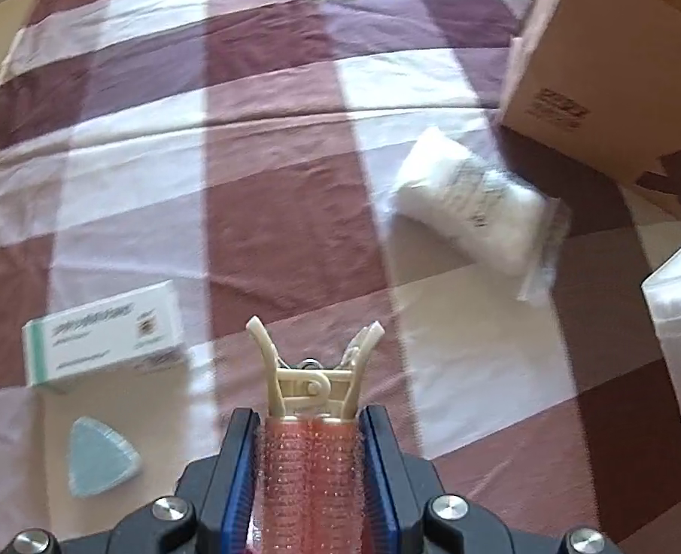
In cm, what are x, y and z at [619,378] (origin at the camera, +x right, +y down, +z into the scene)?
(18.5, 6.4, 26.1)

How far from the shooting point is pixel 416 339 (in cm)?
26.1

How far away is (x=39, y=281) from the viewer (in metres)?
0.254

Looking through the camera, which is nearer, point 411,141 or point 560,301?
point 560,301

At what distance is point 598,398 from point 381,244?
0.171 metres

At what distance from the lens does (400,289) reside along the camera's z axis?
0.894 feet

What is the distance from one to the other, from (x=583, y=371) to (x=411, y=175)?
0.536 ft

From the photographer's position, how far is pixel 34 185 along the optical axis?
284 millimetres

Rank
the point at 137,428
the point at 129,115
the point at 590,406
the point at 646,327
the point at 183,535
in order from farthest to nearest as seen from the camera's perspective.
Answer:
1. the point at 129,115
2. the point at 646,327
3. the point at 590,406
4. the point at 137,428
5. the point at 183,535

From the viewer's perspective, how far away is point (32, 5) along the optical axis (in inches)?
15.36

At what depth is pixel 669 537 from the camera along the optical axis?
0.711 feet

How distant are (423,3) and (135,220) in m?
0.346

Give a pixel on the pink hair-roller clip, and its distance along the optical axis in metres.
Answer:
(308, 538), 0.101 metres

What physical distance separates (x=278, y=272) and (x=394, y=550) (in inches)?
8.34

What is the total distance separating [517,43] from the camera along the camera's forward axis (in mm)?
359

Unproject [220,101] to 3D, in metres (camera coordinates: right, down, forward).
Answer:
(-0.089, -0.133, 0.324)

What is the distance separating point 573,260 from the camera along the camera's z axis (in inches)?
11.55

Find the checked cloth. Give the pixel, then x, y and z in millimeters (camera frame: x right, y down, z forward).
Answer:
[290, 114], at (-35, -118, 322)

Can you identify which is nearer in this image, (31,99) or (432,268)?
(432,268)
